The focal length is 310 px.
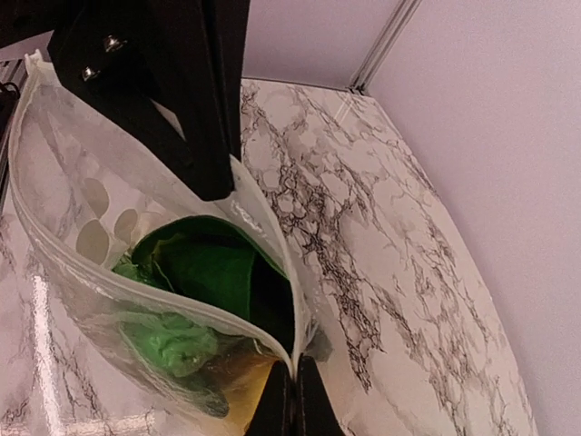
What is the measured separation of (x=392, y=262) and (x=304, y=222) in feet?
0.461

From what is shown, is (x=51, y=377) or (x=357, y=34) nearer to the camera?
(x=51, y=377)

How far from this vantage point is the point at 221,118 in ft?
0.299

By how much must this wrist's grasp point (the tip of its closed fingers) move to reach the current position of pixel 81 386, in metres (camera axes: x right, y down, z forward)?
(-0.184, 0.103, 0.120)

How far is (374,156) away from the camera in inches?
21.79

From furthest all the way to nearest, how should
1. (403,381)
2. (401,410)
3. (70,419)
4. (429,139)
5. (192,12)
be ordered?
(429,139) > (403,381) > (401,410) > (70,419) > (192,12)

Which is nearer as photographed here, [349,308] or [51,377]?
[51,377]

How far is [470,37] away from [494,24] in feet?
0.193

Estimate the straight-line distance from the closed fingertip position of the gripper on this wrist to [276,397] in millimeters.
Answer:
24

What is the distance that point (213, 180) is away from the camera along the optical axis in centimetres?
10.2

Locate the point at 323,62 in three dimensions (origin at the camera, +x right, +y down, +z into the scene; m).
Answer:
(0.097, -0.367, 0.685)

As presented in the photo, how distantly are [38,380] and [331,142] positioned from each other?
531 millimetres

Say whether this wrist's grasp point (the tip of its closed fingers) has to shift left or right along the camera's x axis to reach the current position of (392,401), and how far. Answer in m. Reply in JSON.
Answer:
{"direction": "right", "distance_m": 0.126}

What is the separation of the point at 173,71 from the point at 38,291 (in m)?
0.298

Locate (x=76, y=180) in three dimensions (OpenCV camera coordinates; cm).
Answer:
(-24.9, -4.3, 32.0)

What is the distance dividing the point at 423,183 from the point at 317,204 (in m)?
0.265

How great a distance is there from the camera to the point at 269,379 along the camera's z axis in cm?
7.9

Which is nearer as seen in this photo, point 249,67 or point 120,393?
point 120,393

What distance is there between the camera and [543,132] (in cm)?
37.6

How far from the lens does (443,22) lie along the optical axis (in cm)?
51.2

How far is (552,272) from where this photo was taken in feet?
1.224

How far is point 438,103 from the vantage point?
563mm

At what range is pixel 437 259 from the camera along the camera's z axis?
0.462 meters

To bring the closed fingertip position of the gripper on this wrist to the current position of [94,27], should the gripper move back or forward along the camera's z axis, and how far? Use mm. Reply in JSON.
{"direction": "back", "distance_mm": 27}

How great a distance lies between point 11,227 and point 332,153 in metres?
0.479

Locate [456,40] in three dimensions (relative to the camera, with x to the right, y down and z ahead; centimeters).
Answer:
(34.8, -35.3, 49.5)

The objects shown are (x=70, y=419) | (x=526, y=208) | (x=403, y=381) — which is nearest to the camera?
(x=70, y=419)
